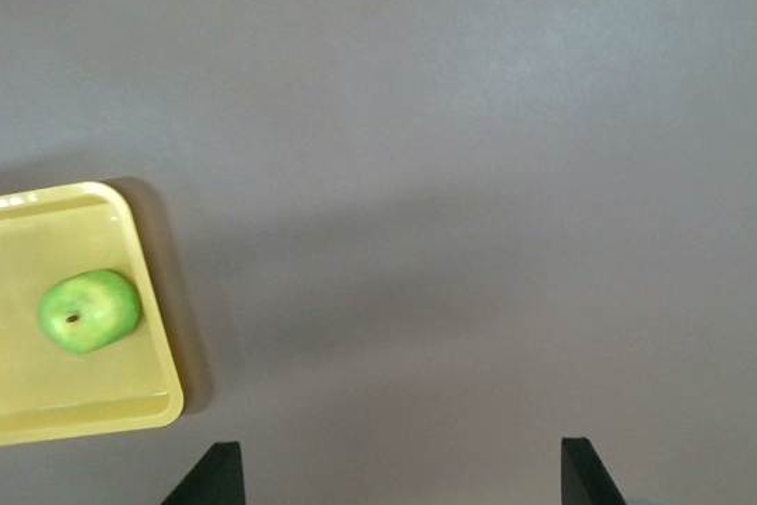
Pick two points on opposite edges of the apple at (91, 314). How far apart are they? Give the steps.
Real size ≈ 7.3 cm
Edges: (74, 275), (105, 346)
Size in pixels = √((105 − 74)² + (346 − 275)²) = 77 px
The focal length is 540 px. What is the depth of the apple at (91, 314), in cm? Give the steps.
Depth = focal length × real size / size in pixels = 540 × 7.3 / 77 = 51.2 cm
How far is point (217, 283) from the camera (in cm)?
55.9
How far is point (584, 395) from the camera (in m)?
0.557
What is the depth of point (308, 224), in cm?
53.6
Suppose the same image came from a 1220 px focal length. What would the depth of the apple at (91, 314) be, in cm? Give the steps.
Depth = focal length × real size / size in pixels = 1220 × 7.3 / 77 = 115.7 cm
